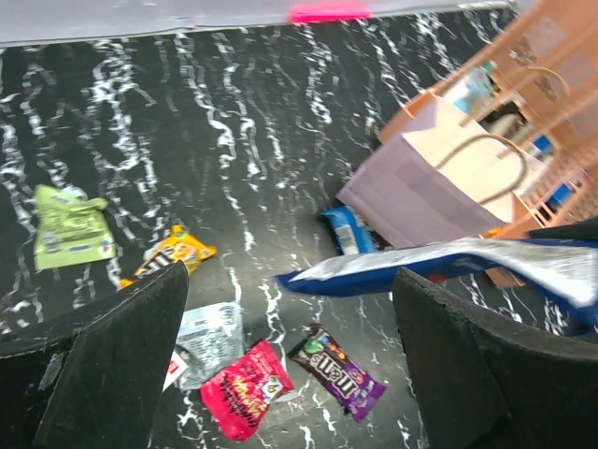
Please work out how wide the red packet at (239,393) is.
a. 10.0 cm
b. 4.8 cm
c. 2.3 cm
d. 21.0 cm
a
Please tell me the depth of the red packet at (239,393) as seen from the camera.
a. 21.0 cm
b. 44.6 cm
b
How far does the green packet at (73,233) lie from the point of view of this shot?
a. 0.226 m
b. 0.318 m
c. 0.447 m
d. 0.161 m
c
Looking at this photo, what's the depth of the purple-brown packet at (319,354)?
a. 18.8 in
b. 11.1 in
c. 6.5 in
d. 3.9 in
a
